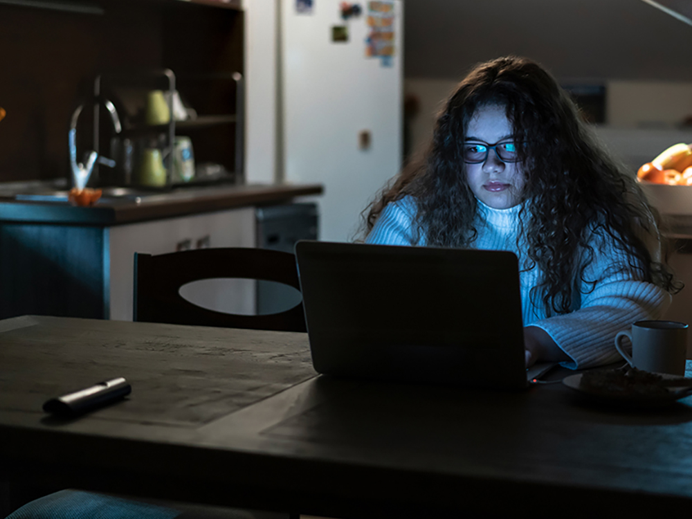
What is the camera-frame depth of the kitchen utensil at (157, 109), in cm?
356.1
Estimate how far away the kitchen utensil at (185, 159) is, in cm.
372.5
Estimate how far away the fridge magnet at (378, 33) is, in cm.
457.0
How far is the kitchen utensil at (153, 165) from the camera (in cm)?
347.7
